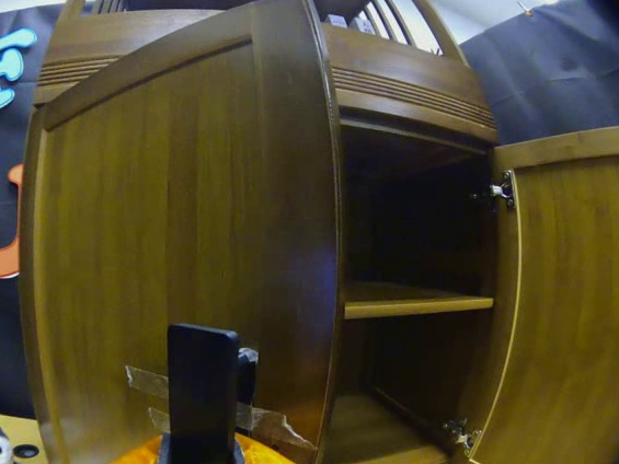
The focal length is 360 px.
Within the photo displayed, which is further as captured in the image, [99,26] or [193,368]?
[99,26]

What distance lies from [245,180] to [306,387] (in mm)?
102

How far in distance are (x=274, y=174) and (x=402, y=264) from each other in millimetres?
525

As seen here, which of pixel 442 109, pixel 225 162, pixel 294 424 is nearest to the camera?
pixel 294 424

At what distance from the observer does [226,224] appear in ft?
0.49

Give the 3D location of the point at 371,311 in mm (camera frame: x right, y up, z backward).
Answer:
(63, -83, -328)

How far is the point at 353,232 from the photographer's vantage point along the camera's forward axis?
27.78 inches

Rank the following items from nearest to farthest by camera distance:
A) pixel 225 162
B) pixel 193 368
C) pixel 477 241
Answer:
pixel 193 368, pixel 225 162, pixel 477 241

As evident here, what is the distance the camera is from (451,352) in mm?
466

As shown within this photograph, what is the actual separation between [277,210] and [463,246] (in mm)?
405

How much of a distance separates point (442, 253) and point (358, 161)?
199mm

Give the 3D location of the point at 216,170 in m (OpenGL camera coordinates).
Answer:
(-0.041, 0.033, -0.154)

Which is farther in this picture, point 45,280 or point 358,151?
point 358,151

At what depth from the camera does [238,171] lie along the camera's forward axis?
0.15 m

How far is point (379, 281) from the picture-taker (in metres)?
0.64

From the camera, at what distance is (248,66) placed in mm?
151

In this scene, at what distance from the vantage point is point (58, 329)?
0.21m

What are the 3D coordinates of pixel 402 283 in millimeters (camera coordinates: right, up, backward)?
(166, -95, -593)

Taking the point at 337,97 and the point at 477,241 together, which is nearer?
the point at 337,97

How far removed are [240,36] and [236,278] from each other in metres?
0.14

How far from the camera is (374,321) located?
0.69 meters

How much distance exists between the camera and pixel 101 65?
0.855ft

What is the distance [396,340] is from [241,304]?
0.56 meters
